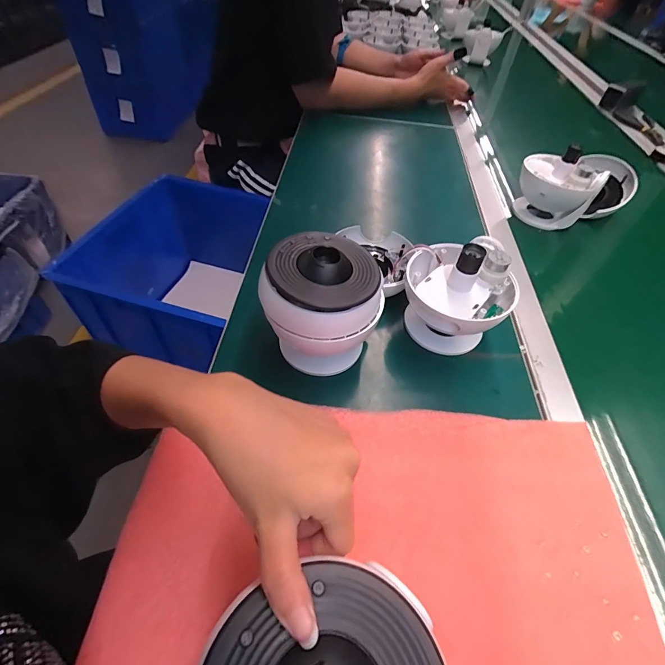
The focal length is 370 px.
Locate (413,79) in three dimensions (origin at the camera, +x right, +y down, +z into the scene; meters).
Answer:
(0.187, -0.584, 0.859)

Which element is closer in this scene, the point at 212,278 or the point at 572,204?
the point at 572,204

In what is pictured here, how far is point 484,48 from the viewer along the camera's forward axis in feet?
3.802

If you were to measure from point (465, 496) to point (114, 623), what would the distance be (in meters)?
0.274

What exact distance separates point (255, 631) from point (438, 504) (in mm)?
195

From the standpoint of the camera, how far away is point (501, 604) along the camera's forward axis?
0.272m

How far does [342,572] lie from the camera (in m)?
0.180

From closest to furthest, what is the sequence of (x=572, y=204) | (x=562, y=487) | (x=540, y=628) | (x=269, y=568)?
(x=269, y=568), (x=540, y=628), (x=562, y=487), (x=572, y=204)

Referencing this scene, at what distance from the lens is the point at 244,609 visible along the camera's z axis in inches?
6.54

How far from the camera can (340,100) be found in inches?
32.90

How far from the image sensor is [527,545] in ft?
0.975

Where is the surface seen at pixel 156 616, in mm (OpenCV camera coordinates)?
(-120, 193, 253)

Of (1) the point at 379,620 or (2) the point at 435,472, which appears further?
(2) the point at 435,472

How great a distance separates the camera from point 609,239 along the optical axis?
1.059 meters

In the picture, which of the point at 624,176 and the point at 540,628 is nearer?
the point at 540,628

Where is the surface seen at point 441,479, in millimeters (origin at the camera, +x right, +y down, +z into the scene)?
(96, 129, 326)

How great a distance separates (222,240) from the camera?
42.16 inches

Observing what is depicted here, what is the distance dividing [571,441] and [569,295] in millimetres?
1029

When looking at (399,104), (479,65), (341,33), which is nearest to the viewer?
(399,104)

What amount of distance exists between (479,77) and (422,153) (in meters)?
0.650

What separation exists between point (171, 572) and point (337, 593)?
16.3 centimetres

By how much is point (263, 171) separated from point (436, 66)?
1.646 feet

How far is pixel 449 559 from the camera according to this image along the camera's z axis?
288mm
